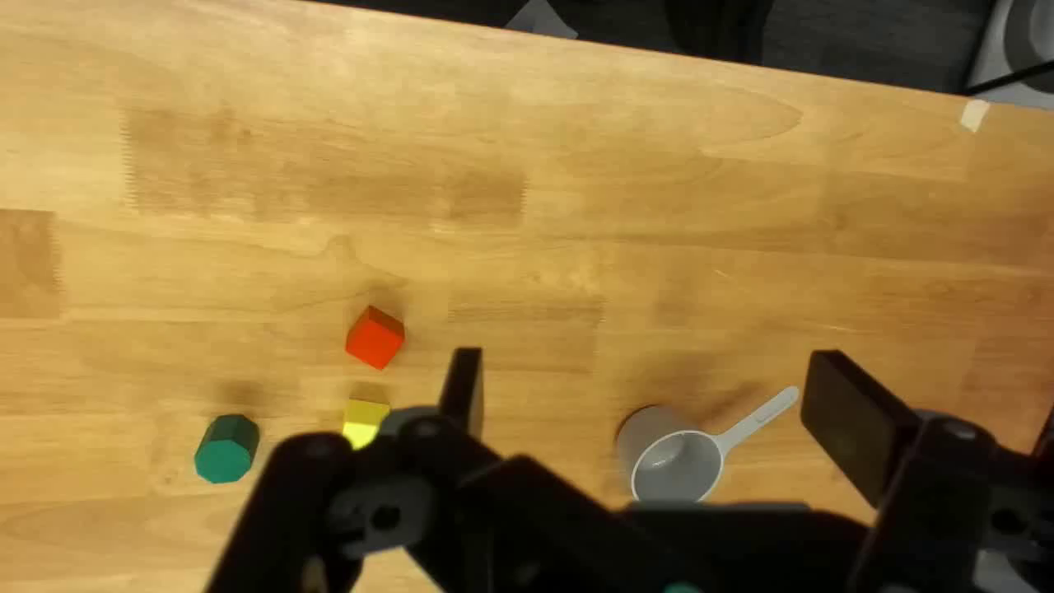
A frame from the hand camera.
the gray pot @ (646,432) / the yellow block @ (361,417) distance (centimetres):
24.3
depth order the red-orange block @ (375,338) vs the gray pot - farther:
gray pot
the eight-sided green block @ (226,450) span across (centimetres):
3.9
